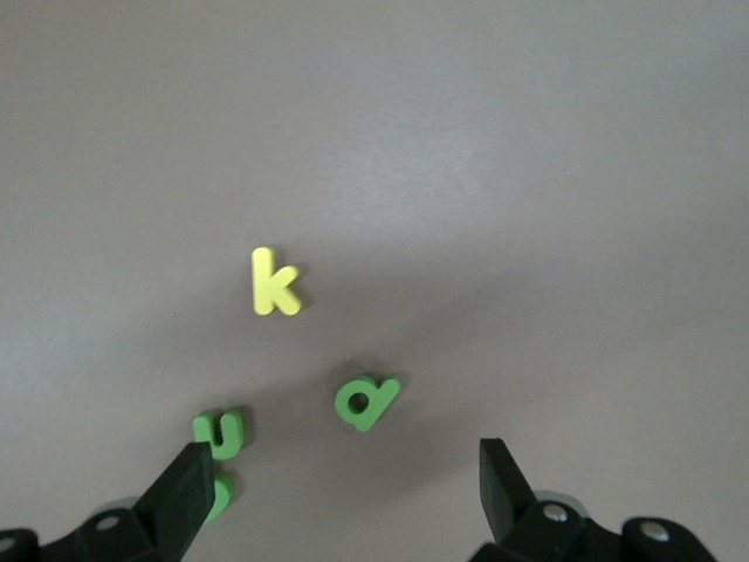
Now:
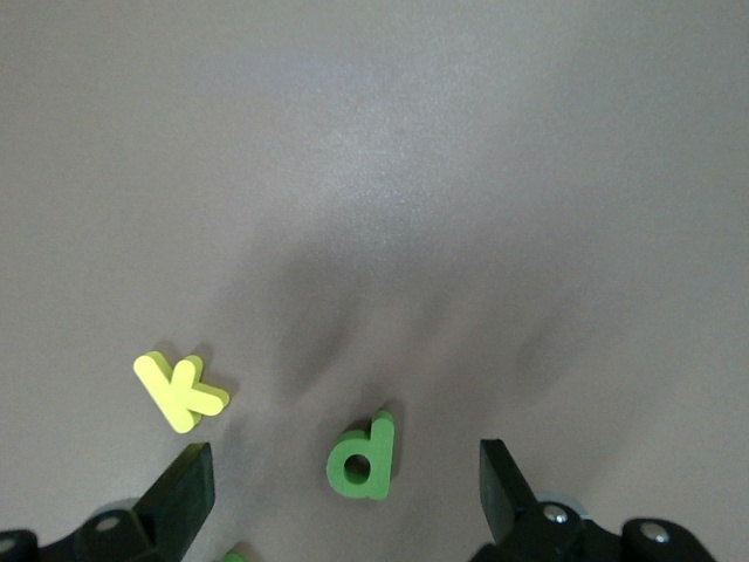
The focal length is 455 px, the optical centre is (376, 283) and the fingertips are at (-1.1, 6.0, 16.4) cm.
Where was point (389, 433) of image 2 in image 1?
[393, 391]
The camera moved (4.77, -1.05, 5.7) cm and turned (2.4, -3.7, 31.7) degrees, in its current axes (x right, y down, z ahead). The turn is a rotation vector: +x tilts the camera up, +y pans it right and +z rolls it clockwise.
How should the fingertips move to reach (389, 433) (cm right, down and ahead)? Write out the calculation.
Match in image 1: (393, 391)
Lens distortion: small
Without the rotation = (393, 391) rotated by (-2.4, 3.7, -31.7) degrees = (482, 378)
Shift in x = 482 - 389 = 93 px
Pixels from centre = 482 - 376 = 106 px
Depth = (focal length * move right - pixels from centre * move ahead) / shift = (455 * 4.77 - 106 * 5.7) / 93 = (2170.35 - 604.2) / 93 = 1566.15 / 93 = 16.8 cm
Right of the camera = (x - centre x) * depth / focal length = (389 - 376) * 16.8 / 455 = 0.5 cm
Down from the camera = (y - centre y) * depth / focal length = (433 - 283) * 16.8 / 455 = 5.5 cm
Offset = (right, down, depth) - fingertips = (0.5, 5.5, 16.8) - (-1.1, 6.0, 16.4) = (1.6, -0.5, 0.4) cm
Between the fingers? maybe
